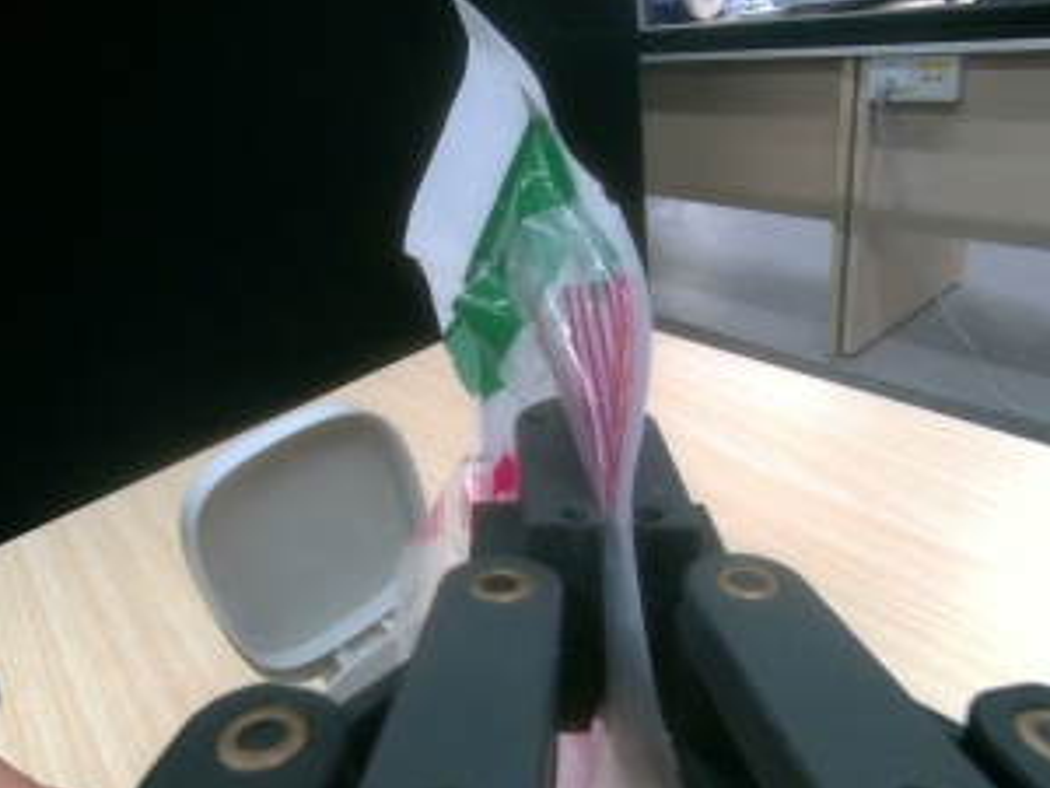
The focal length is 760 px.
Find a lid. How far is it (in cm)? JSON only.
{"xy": [302, 506], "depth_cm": 23.0}
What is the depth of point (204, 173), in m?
0.813
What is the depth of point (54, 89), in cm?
70.6
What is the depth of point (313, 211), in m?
0.904
